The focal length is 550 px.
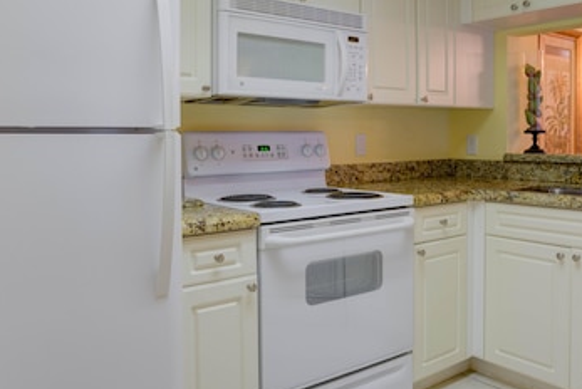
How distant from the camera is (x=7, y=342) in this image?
1282mm

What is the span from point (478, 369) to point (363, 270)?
1.00 meters

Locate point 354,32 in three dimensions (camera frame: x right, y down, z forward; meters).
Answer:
(0.29, -0.73, 2.41)

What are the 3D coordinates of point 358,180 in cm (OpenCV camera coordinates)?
(36, -8, 294)

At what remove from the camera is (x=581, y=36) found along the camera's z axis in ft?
12.5

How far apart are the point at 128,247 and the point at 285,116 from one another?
1.45 metres

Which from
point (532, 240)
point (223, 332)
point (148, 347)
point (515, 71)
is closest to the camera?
point (148, 347)

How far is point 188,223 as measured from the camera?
5.81 ft

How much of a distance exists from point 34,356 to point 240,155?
4.37 ft

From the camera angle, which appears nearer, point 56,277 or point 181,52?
point 56,277

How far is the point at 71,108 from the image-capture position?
129cm

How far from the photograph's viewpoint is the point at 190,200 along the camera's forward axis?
229 cm

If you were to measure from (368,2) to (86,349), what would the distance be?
6.34ft

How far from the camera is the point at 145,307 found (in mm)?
1432

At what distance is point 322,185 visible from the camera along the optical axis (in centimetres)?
274

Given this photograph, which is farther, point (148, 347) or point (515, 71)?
point (515, 71)

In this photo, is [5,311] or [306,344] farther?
[306,344]

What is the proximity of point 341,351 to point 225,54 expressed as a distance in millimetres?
1209

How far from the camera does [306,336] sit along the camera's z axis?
2.06 metres

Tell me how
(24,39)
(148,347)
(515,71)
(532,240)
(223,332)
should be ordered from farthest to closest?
(515,71) > (532,240) > (223,332) > (148,347) > (24,39)

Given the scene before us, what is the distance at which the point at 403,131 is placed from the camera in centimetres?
316

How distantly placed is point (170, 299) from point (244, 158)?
1116mm

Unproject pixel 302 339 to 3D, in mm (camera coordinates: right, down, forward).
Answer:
(48, 516, 2056)
